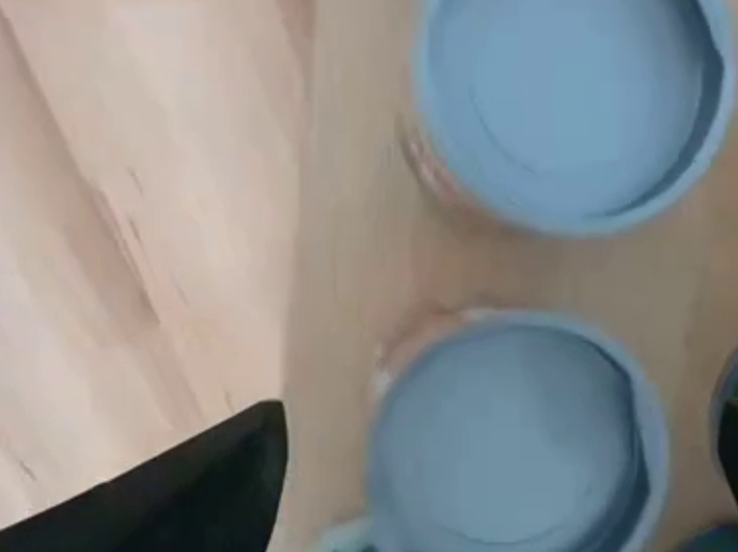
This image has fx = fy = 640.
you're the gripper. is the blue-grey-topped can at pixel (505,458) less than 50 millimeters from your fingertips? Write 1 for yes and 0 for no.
1
